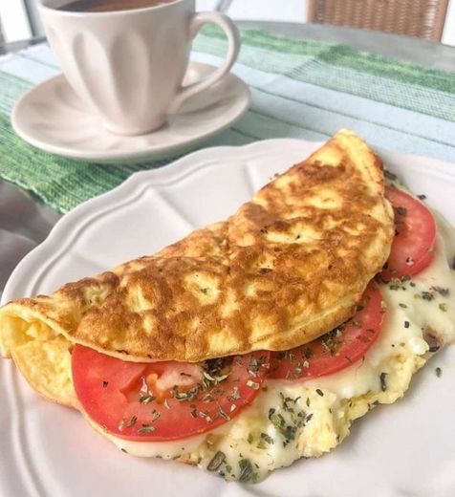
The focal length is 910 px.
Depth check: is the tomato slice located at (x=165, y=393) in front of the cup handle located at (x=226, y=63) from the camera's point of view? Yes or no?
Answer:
Yes
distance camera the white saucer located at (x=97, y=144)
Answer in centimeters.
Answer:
49.4 centimeters
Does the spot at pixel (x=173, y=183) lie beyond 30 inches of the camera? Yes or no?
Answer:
No
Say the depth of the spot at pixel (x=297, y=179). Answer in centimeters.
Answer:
42.1 centimeters
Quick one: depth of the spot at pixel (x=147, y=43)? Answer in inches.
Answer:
18.5 inches
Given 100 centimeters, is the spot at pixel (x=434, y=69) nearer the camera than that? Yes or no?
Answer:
Yes
